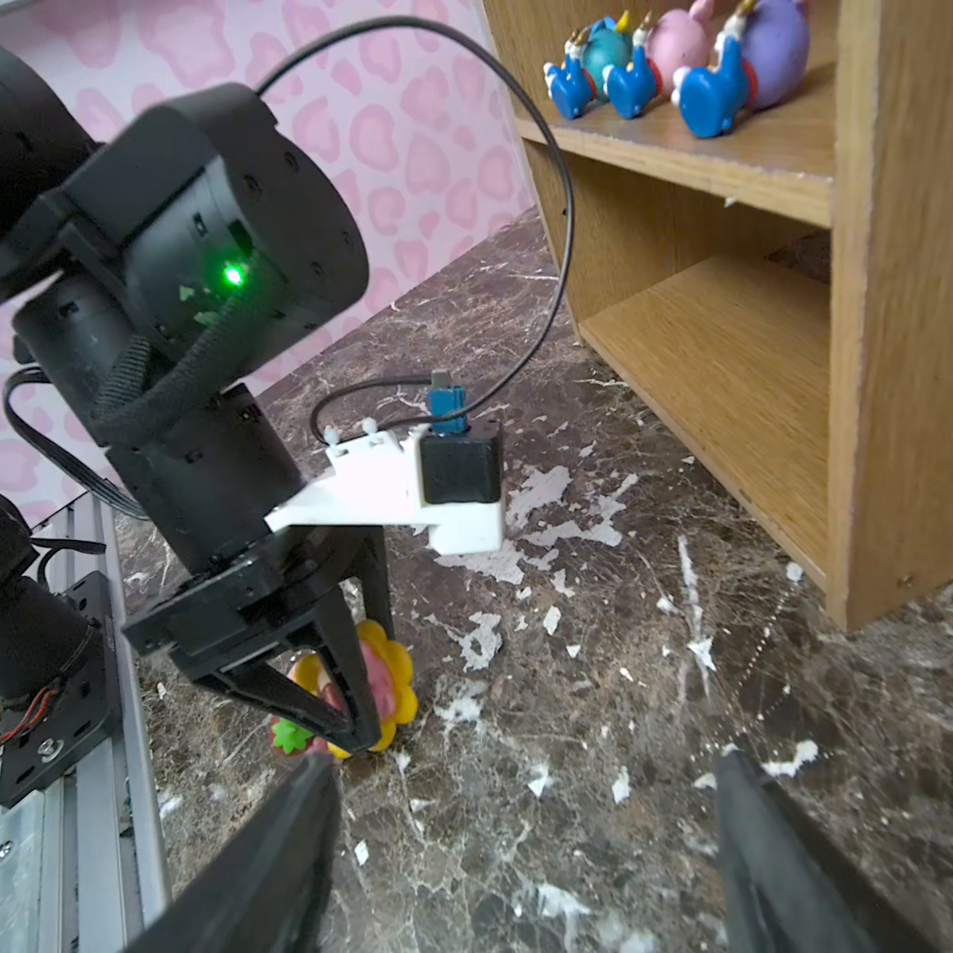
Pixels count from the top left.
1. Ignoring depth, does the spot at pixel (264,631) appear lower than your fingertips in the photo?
no
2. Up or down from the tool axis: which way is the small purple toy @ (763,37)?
up
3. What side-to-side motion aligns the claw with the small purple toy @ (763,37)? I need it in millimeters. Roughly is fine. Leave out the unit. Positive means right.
74
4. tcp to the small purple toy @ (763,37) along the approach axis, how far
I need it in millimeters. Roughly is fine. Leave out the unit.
146
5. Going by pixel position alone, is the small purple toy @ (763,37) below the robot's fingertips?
no
